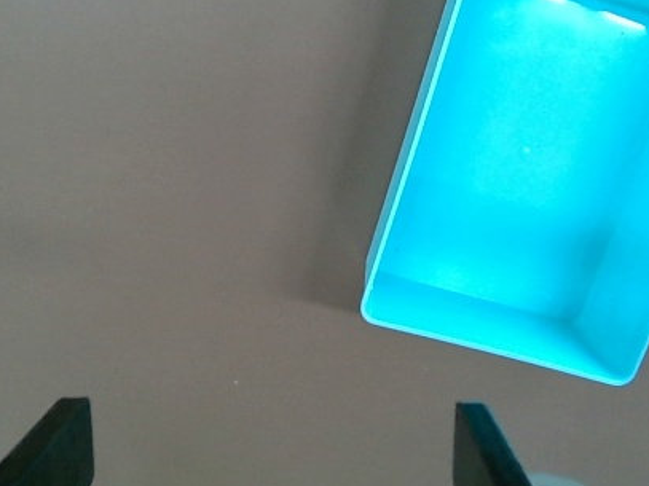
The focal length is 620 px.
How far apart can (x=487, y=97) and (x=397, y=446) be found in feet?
1.211

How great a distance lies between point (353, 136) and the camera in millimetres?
564

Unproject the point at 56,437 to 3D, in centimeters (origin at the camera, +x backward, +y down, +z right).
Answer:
(-13.4, 4.1, -5.7)

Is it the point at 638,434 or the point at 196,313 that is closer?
the point at 196,313

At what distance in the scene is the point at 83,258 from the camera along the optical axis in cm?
60.0

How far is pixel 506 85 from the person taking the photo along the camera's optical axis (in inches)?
21.62

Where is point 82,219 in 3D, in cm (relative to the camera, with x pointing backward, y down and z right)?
(-58.8, -2.3, -23.2)

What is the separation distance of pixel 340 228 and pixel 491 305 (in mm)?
165

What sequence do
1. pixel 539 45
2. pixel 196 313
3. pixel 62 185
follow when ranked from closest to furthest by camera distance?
1. pixel 539 45
2. pixel 62 185
3. pixel 196 313

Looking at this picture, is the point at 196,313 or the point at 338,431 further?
the point at 338,431

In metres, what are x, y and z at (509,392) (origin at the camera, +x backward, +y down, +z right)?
(-0.645, 0.152, 0.189)

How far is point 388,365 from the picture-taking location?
0.636m

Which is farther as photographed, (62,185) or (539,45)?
(62,185)

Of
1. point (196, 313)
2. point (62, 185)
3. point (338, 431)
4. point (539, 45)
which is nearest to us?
point (539, 45)

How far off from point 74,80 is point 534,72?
418mm

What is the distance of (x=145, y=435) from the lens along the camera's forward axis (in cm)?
66.0

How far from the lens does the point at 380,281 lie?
583mm

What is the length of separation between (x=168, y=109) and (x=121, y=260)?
0.156m

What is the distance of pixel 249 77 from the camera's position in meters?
0.548

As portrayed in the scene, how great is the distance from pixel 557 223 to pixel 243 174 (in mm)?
301

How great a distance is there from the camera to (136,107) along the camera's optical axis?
0.556 metres

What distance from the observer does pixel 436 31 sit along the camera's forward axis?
1.756 ft

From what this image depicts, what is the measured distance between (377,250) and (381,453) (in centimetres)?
26.3
